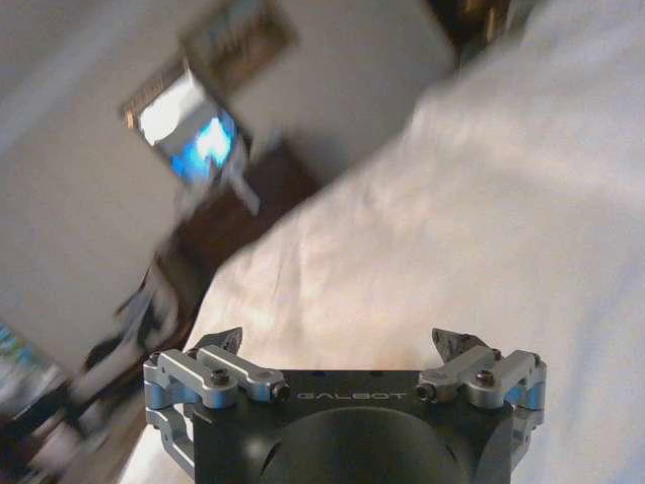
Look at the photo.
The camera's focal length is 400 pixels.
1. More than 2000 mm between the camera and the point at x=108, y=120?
yes
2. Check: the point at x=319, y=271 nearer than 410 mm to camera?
no
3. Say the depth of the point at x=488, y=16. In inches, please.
It's 83.7 in away.
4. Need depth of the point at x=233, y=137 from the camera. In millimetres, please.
Estimated at 3450 mm.
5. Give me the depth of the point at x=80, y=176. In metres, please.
About 3.485 m from the camera.
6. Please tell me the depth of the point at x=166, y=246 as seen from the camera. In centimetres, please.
I'd say 305.8 cm.
